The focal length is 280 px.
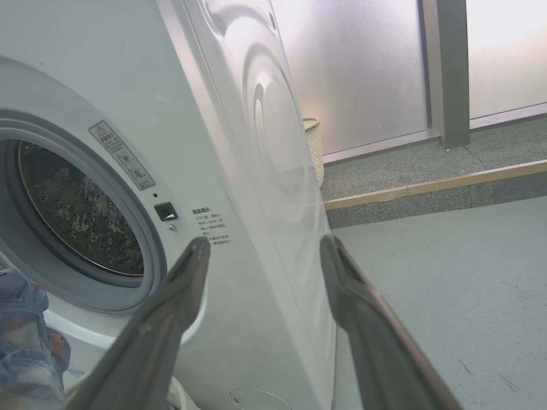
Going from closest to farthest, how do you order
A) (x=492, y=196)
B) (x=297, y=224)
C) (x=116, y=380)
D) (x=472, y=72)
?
(x=116, y=380) < (x=297, y=224) < (x=492, y=196) < (x=472, y=72)

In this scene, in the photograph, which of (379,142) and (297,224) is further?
(379,142)

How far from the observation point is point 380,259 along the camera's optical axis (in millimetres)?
895

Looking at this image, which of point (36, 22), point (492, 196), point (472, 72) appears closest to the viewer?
point (36, 22)

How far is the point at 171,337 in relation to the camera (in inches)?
3.02

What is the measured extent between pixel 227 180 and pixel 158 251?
0.567 ft

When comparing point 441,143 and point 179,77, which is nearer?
point 179,77

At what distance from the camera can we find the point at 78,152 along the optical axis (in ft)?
1.082

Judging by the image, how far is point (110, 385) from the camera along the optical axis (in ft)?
0.195

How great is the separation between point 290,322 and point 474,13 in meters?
1.218

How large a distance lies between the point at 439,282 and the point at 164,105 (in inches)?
31.38

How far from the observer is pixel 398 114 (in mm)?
1174

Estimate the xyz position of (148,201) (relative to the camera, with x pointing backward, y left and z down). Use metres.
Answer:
(-0.351, 0.160, -0.004)

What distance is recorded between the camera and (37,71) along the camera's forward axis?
0.274m

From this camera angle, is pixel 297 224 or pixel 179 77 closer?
pixel 179 77

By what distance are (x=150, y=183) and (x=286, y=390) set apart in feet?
1.319

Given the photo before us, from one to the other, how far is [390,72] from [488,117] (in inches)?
17.13

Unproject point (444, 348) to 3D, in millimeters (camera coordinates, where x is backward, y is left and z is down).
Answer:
(-604, -367, 309)

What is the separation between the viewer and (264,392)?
48.4cm

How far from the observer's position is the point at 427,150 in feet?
3.821

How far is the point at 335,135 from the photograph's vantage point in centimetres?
126.4

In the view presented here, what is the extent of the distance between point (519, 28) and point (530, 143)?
1.336ft

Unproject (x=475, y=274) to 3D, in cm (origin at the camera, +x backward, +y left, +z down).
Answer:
(-74.1, -53.1, 18.4)
